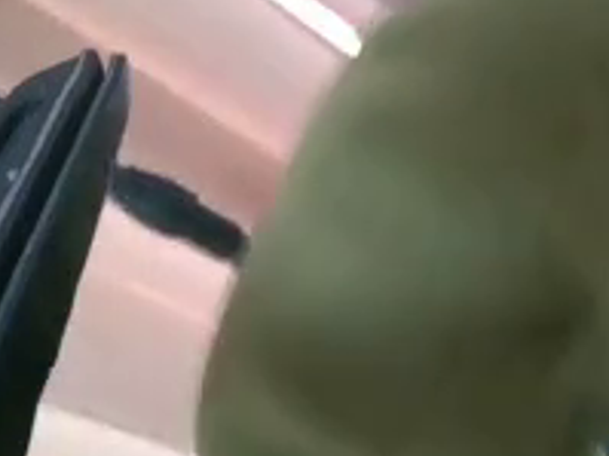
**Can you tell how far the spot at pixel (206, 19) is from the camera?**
834 mm.

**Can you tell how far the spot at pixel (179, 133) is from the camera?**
903 mm.

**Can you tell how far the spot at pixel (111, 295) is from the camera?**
954 mm.

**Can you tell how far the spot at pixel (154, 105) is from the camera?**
887 mm.

